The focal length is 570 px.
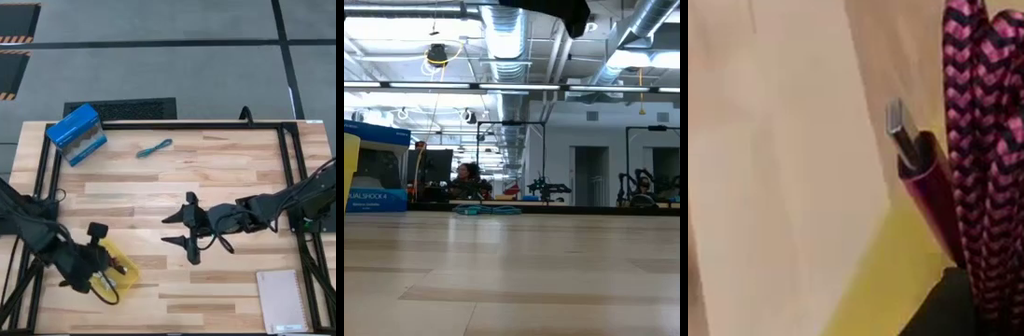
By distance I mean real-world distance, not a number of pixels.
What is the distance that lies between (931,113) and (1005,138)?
0.559 feet

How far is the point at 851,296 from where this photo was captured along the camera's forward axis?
0.24 metres

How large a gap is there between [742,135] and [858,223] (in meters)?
0.07

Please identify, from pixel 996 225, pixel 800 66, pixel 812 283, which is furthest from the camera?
pixel 800 66

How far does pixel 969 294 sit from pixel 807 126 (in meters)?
0.18

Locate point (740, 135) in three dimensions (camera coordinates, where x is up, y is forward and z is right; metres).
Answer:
(0.015, 0.271, -0.051)

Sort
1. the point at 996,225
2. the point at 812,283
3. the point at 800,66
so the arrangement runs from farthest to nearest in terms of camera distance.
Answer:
the point at 800,66
the point at 812,283
the point at 996,225

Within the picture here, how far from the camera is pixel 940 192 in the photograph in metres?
0.10

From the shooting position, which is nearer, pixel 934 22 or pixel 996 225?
pixel 996 225

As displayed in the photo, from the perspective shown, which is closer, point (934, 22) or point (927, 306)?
point (927, 306)

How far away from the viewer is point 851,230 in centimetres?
24.7

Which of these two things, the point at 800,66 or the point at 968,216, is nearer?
the point at 968,216

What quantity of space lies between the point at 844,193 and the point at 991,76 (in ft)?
0.57

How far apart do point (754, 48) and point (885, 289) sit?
12.8cm

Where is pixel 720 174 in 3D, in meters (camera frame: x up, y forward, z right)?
(-0.003, 0.270, -0.060)

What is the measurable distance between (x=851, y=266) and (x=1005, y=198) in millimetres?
170

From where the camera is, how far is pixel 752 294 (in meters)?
0.25

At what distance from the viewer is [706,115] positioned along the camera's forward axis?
0.913 ft

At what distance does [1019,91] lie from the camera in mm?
80

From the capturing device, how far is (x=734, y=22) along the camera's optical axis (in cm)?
28.5

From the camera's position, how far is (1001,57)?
0.08 m

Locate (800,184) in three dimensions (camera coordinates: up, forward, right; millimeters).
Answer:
(-8, 258, -23)

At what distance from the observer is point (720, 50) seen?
0.28 metres
